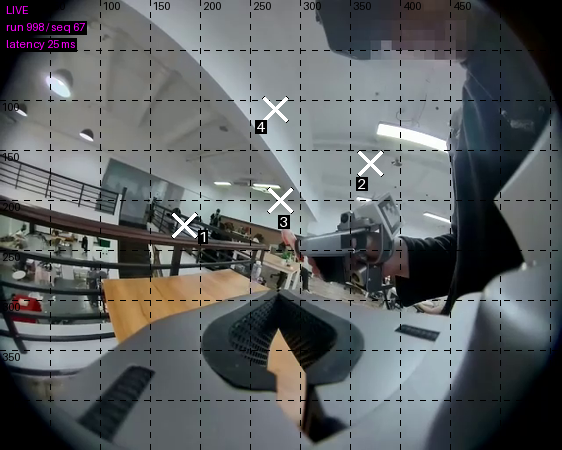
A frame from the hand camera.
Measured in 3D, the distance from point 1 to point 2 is 4.40 meters.
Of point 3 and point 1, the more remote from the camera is point 3.
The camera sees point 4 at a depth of 1.21 meters.
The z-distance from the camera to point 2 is 2.46 meters.
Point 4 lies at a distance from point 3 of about 3.97 meters.
